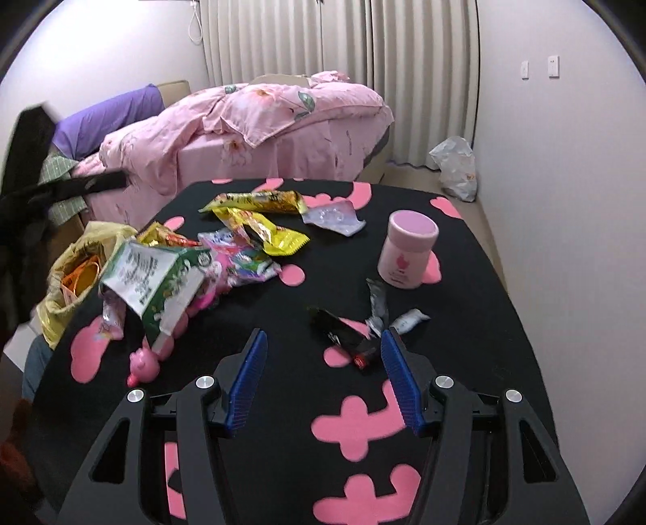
If an opening were sized for the white plastic bag at pixel (454, 157) but the small pink bottle at pixel (414, 234) needed to pass through, would it be too wide or too narrow? -> Too wide.
If the arm's fingers were set just wide enough for the white plastic bag at pixel (454, 157), would they be too narrow for the small pink bottle at pixel (414, 234)? -> No.
